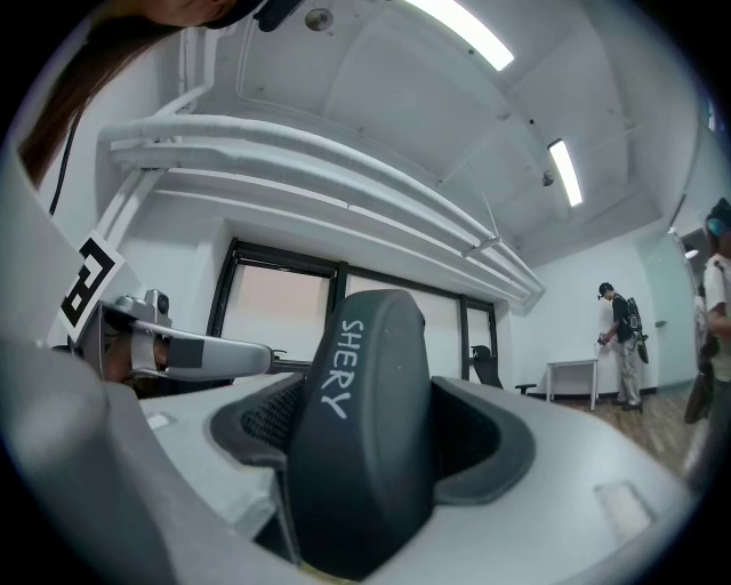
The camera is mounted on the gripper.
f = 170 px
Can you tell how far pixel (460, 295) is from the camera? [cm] Somewhere near 225.0 cm.
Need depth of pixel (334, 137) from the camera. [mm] Close to 1455 mm.
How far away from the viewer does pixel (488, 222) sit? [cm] 255.7 cm.
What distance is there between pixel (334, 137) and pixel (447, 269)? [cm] Around 188.2 cm.
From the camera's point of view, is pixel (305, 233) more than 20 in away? Yes.
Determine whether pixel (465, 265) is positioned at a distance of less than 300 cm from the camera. Yes.
